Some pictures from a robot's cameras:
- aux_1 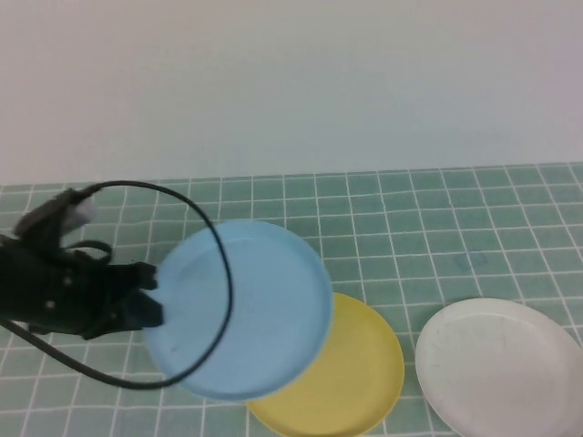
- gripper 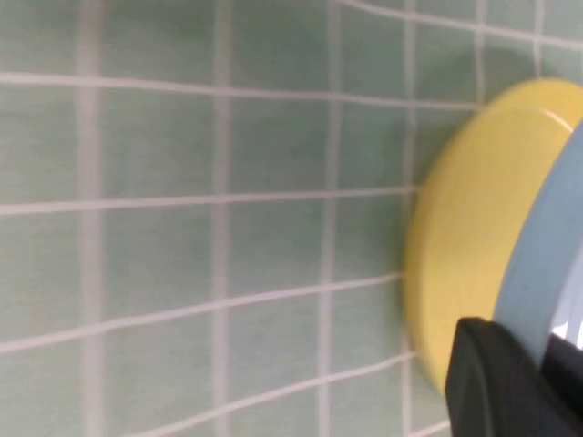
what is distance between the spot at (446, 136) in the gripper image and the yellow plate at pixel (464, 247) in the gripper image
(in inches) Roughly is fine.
approximately 2 inches
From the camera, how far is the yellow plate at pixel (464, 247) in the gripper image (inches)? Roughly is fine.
approximately 11 inches
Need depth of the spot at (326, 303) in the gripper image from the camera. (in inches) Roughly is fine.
approximately 10 inches
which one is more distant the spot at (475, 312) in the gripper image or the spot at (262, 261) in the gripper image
the spot at (475, 312) in the gripper image
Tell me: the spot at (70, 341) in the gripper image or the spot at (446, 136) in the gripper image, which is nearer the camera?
the spot at (70, 341) in the gripper image
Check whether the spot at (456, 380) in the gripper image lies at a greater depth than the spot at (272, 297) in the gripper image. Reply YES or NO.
NO
